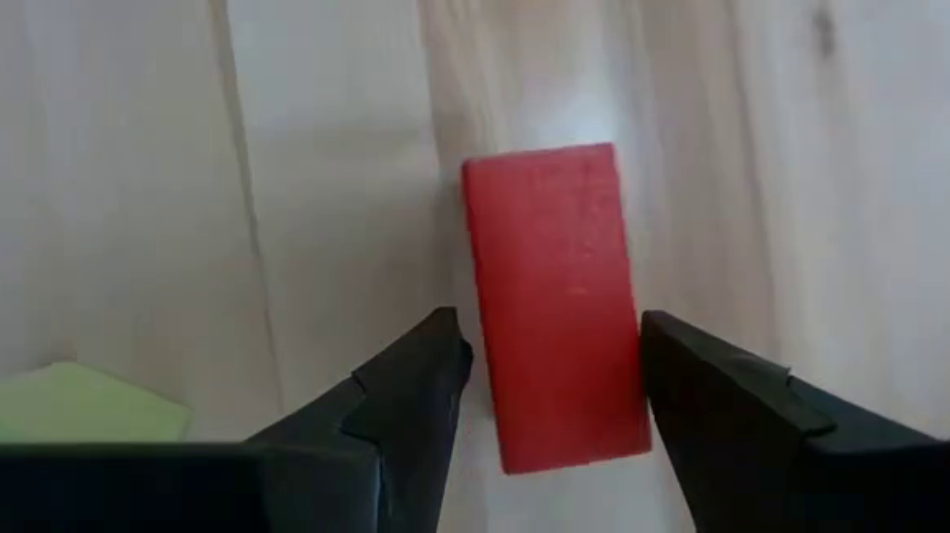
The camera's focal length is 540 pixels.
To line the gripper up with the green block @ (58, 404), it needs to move 10 cm left.
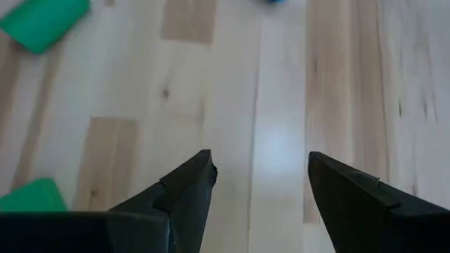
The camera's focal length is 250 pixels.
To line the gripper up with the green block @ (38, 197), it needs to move 15 cm left.
